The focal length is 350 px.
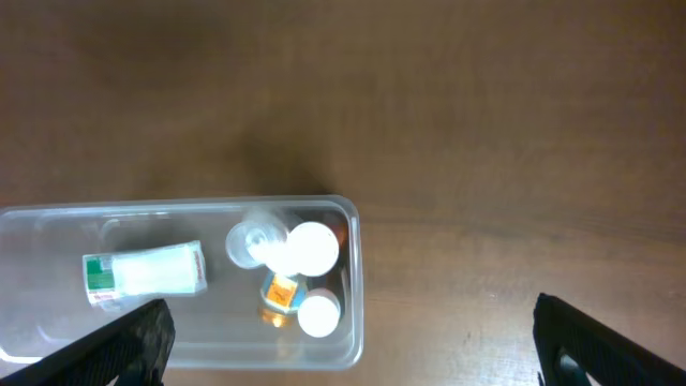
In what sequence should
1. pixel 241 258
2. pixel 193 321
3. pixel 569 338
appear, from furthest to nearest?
pixel 193 321, pixel 241 258, pixel 569 338

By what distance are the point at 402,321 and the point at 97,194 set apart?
1.216ft

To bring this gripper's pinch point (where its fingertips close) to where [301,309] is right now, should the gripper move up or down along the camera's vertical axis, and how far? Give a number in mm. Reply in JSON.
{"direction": "down", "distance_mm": 50}

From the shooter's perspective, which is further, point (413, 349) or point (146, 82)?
point (146, 82)

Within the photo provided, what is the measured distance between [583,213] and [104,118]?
20.95 inches

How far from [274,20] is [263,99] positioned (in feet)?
0.29

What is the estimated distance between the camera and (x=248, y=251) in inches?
9.00

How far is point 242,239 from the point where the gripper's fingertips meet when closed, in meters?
0.15

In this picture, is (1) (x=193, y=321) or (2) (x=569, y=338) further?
(1) (x=193, y=321)

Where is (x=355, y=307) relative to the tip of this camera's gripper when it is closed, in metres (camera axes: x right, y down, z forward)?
(0.012, 0.053, 0.170)

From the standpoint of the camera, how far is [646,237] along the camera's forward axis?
1.106 ft

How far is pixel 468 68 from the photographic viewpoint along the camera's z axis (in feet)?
1.19

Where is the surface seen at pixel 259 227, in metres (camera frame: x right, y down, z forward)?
(-0.053, 0.024, 0.232)

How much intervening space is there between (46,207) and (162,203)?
0.479 feet

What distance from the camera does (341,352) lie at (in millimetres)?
276

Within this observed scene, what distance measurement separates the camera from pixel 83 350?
0.210 feet

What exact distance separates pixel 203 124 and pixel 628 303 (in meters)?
0.47

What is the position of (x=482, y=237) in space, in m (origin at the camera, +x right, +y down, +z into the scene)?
(0.145, 0.047, 0.352)

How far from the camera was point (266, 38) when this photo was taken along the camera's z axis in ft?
1.27

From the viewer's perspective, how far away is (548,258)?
0.34m

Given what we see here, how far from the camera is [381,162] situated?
1.203ft

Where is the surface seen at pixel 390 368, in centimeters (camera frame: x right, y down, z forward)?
(5.2, 18.2, 35.6)

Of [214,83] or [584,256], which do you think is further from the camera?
[214,83]

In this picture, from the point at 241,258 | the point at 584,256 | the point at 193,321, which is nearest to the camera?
the point at 241,258

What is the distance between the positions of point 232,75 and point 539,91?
329 mm

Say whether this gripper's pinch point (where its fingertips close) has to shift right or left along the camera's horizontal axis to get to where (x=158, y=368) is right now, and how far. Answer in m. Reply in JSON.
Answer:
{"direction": "left", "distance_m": 0.046}

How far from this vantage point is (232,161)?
383 mm
